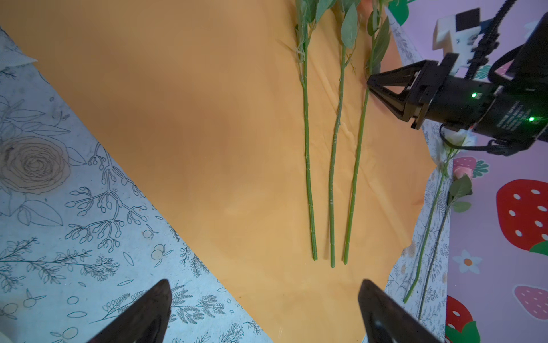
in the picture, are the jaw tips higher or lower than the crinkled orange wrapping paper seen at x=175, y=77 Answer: The jaw tips are lower in the picture.
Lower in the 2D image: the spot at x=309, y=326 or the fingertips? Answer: In the 2D image, the spot at x=309, y=326 appears lower than the fingertips.
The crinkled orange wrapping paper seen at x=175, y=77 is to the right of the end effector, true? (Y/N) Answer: N
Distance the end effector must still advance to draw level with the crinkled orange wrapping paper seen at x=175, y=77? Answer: About 14.9 cm, forward only.
